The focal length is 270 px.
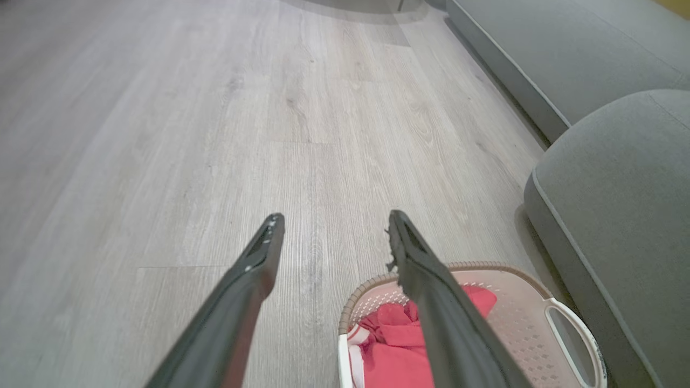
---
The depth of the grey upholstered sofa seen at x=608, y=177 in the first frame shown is 39.5 centimetres.
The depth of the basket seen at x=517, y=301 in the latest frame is 36.1 centimetres.
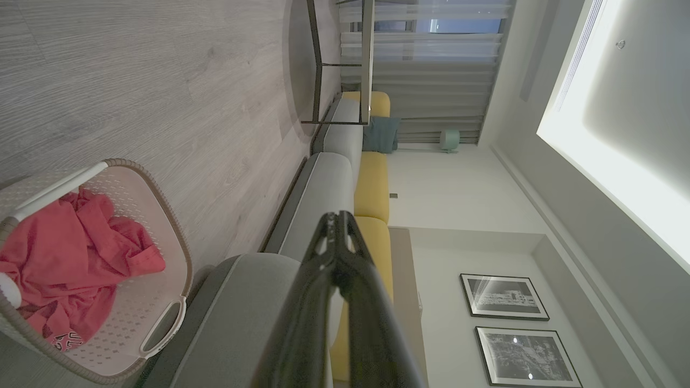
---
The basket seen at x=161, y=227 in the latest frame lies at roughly 46.1 centimetres from the camera.
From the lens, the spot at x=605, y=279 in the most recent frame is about 224.5 centimetres away.
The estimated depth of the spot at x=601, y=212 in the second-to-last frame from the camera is 40.1 centimetres.
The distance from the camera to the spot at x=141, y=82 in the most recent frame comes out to 54.3 centimetres.
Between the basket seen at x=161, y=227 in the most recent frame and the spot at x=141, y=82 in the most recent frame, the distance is 32.2 centimetres.
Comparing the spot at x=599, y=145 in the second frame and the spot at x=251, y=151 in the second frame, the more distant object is the spot at x=599, y=145 in the second frame.
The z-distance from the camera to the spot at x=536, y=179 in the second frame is 330.5 centimetres.
